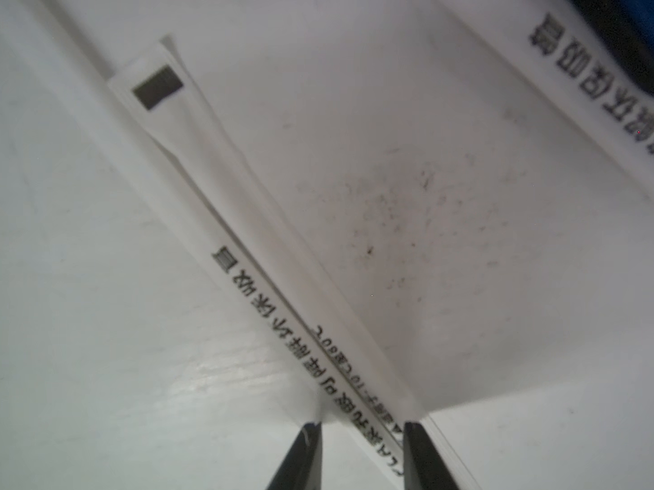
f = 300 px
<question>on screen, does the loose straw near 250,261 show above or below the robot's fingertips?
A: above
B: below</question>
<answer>A: above</answer>
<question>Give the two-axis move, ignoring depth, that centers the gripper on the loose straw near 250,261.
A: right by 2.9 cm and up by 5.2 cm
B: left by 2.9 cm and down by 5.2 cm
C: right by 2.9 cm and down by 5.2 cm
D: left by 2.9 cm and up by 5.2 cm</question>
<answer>D: left by 2.9 cm and up by 5.2 cm</answer>
